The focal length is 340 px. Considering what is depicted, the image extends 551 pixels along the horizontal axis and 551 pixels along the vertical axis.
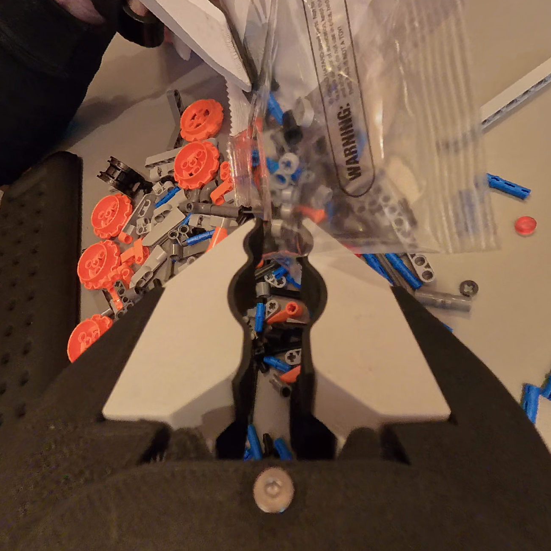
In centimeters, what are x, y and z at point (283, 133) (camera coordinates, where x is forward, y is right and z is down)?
(10.9, 0.3, -4.7)

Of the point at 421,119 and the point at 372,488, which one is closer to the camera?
the point at 372,488

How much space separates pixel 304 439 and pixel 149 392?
12.6 centimetres

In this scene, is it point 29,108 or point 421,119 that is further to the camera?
point 29,108

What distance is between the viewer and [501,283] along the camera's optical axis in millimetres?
156

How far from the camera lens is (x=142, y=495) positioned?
5.1 cm

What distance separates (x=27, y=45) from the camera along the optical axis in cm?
26.0

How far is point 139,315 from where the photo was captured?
0.09 meters

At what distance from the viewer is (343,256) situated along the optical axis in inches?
4.25

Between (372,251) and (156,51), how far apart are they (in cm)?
36.6

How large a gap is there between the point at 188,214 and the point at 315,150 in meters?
0.16

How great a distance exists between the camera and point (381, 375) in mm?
72

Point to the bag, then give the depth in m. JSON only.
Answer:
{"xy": [369, 21], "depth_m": 0.083}

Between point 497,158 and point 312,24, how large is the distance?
5.18 inches

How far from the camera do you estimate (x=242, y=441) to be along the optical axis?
0.19m

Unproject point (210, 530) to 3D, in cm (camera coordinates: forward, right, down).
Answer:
(4.8, -0.8, 3.4)

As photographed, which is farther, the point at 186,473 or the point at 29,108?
the point at 29,108

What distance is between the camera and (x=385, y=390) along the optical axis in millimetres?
69
